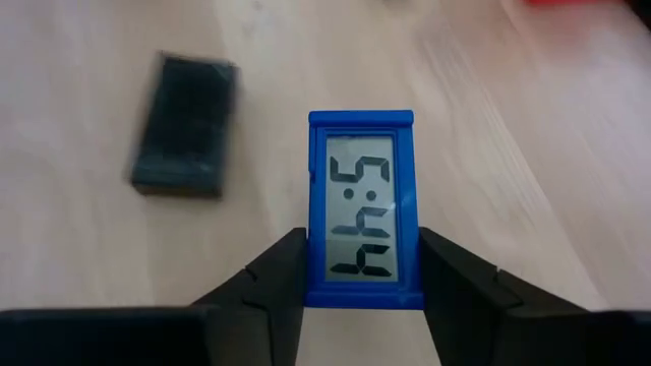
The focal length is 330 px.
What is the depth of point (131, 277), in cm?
12.3
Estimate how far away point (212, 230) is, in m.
0.135
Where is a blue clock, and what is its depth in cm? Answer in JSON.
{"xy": [362, 237], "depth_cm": 9.7}
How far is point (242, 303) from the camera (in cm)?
6.0
